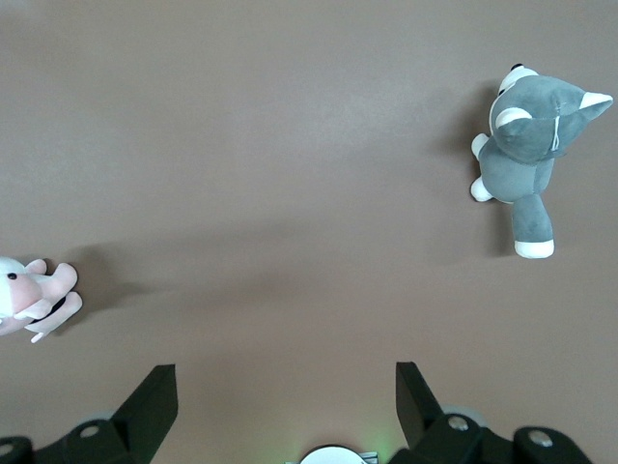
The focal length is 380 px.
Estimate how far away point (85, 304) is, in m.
0.673
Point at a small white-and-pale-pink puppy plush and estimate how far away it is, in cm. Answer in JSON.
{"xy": [31, 294], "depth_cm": 55.0}
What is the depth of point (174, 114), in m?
0.613
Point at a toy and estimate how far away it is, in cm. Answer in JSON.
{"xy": [539, 113], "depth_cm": 46.7}
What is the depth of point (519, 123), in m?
0.470
